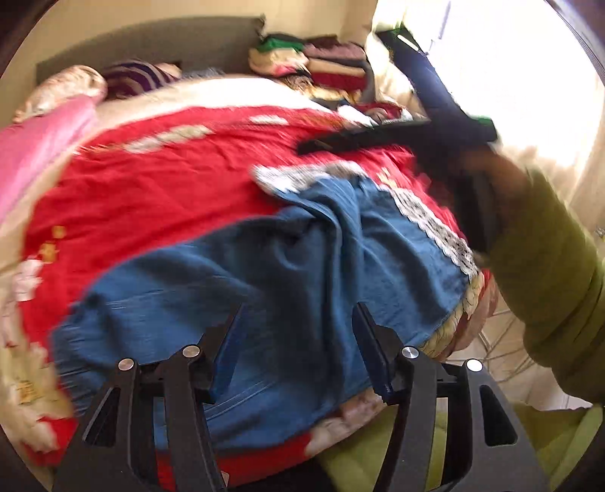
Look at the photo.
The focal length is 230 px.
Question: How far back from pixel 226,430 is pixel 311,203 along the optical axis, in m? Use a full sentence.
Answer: Along the optical axis, pixel 311,203 is offset behind pixel 226,430 by 0.144 meters.

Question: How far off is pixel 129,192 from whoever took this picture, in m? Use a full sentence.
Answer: The estimated depth of pixel 129,192 from the camera is 0.256 meters.

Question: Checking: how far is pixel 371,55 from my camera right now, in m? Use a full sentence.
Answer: The depth of pixel 371,55 is 1.390 meters.

